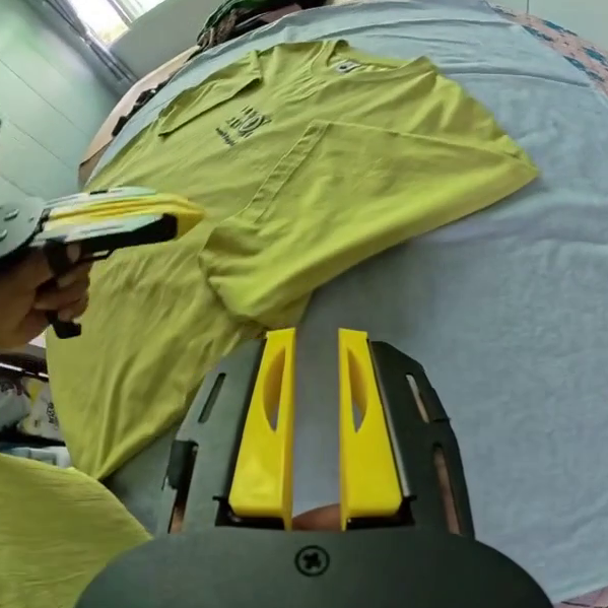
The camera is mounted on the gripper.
I want to know how far the point at (311, 489) is from the camera. Round it.
Answer:
0.20m
Is the point at (481, 526) at a shallower depth than the point at (263, 99)?
Answer:
yes
Let me know whether the point at (385, 115) is farther from the camera than 0.2m.
Answer:
yes
